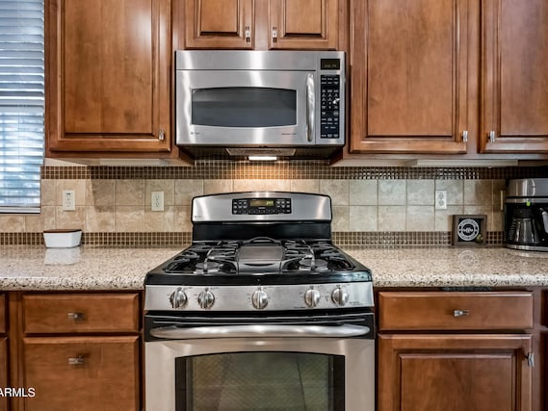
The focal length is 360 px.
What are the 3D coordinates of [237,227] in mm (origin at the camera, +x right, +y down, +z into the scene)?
(-183, 110, 1783)

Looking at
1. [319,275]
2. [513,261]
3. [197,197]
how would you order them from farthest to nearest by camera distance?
1. [197,197]
2. [513,261]
3. [319,275]

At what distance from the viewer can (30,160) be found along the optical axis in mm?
1912

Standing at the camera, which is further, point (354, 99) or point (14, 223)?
point (14, 223)

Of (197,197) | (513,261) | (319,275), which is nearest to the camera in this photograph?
(319,275)

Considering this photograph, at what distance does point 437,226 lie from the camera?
74.7 inches

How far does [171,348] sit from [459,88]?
1533 mm

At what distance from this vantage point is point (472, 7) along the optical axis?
1.52 m

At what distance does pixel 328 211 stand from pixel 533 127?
95 cm

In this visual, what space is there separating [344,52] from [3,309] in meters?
1.57

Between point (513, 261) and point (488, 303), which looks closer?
point (488, 303)

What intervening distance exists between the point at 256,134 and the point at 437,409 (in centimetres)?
121

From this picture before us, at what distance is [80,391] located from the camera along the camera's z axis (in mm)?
1190

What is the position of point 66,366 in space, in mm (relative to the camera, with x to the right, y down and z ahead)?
(-689, 535, 1189)

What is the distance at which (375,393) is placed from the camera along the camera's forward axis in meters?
1.23

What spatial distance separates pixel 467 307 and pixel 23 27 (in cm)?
248

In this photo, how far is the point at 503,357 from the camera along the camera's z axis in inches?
48.3

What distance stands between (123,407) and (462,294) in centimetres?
121

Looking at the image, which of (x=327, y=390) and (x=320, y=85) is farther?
(x=320, y=85)

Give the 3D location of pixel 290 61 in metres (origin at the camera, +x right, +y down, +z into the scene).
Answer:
(0.07, -0.60, 1.48)

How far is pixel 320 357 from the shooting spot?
1209 mm

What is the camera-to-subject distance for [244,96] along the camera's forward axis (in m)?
1.49

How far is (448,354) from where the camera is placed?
4.03ft
